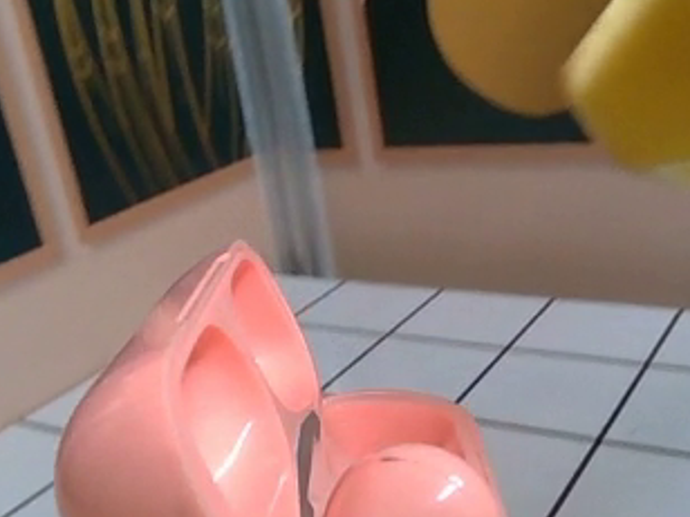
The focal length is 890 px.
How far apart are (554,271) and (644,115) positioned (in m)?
0.68

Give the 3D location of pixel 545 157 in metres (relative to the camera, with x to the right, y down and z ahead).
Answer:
(0.167, -0.083, 0.740)

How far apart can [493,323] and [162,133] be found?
32.0 cm

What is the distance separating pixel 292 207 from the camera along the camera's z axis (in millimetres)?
876

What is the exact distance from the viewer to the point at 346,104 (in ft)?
2.72

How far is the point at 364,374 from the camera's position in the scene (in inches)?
24.80

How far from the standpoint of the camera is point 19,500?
537 millimetres

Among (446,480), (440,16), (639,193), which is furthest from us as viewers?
(440,16)

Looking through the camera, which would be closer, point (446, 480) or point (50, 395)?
point (446, 480)

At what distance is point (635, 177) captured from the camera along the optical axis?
70.4 cm

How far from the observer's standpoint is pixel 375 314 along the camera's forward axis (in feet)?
2.40

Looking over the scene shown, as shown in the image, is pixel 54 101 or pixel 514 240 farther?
pixel 514 240

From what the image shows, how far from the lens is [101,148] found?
2.315ft

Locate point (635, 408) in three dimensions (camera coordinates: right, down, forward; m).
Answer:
(0.177, 0.091, 0.528)

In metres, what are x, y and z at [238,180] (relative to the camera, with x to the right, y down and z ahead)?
(-0.099, -0.072, 0.843)

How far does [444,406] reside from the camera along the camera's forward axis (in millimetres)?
107

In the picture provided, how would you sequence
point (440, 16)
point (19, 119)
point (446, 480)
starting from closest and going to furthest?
point (446, 480) < point (19, 119) < point (440, 16)

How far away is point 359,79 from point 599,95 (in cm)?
72.5

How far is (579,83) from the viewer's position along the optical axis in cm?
10.4

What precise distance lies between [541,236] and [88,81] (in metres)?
0.39

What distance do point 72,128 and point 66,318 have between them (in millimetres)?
144

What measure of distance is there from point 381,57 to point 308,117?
99mm

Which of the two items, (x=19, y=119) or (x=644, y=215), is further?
(x=644, y=215)
